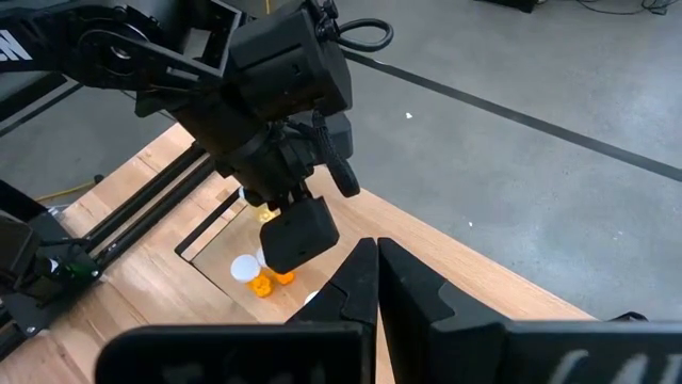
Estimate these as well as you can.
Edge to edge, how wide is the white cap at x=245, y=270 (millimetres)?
26

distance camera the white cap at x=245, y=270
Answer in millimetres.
327

